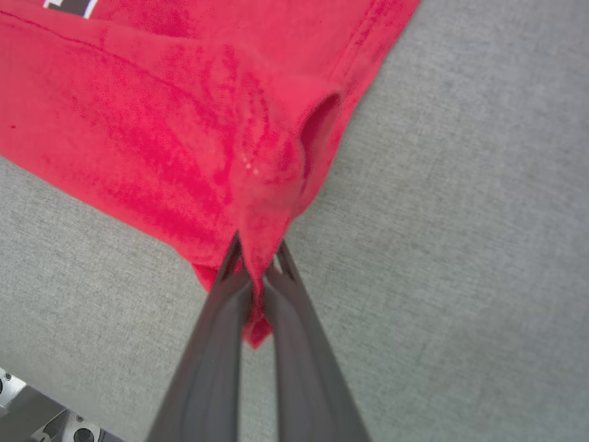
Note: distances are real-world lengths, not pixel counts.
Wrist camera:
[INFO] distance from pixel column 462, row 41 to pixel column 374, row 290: 11.5 centimeters
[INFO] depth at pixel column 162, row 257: 13.5 centimeters
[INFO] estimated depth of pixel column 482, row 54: 13.7 centimeters
